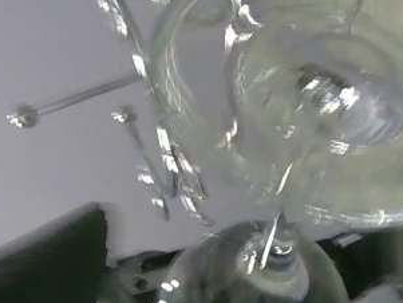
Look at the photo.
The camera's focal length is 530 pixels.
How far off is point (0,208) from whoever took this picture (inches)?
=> 37.2 inches
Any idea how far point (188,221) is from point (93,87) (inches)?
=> 11.4 inches
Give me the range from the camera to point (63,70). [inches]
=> 37.1 inches
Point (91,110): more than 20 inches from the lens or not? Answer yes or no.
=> yes
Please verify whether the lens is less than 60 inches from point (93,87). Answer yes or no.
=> yes
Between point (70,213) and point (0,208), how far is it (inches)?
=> 4.5 inches
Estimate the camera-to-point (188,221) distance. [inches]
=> 37.9 inches
